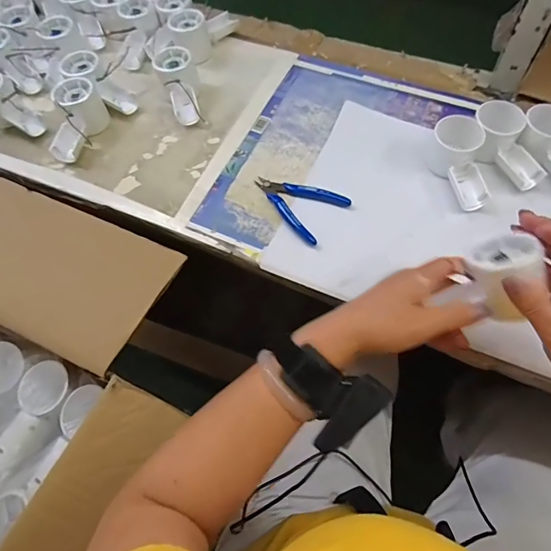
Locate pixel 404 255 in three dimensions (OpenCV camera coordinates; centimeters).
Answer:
(15.6, -2.5, 47.5)

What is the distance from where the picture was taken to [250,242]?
1.594ft

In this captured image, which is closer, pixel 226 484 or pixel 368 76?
pixel 226 484

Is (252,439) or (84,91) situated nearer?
(252,439)

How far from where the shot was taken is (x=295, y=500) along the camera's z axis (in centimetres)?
47.0

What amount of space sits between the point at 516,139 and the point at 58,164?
60.9 cm

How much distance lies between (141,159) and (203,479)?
42.4 cm

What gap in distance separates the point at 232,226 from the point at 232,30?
1.271ft

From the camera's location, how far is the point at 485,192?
1.534 feet

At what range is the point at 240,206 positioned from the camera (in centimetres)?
50.9

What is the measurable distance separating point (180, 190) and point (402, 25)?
0.610 meters

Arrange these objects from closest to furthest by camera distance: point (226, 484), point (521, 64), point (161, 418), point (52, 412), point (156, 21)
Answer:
point (226, 484)
point (161, 418)
point (52, 412)
point (521, 64)
point (156, 21)

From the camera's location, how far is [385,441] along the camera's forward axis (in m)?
0.572

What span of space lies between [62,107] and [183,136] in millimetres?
160

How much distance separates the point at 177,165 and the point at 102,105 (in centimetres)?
15.6

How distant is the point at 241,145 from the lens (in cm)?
56.2

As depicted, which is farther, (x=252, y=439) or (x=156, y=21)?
(x=156, y=21)

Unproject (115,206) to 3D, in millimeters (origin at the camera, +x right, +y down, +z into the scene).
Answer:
(-204, -89, 520)

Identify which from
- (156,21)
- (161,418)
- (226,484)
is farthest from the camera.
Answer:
(156,21)

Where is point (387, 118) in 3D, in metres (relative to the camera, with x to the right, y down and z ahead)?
(0.161, -0.225, 0.560)

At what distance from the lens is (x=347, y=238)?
0.482 metres

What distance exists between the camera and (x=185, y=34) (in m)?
0.622

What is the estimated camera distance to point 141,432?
397 millimetres
